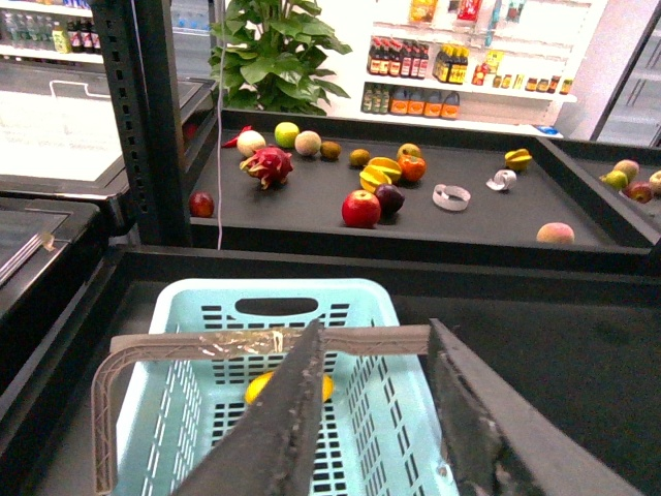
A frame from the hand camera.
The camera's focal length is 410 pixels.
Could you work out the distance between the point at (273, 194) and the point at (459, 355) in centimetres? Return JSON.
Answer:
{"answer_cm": 108.7}
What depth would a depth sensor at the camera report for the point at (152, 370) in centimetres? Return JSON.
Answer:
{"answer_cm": 40.4}
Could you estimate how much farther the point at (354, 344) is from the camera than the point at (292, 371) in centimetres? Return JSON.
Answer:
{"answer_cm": 23.7}
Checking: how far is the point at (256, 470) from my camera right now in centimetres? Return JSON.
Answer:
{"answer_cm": 6.0}
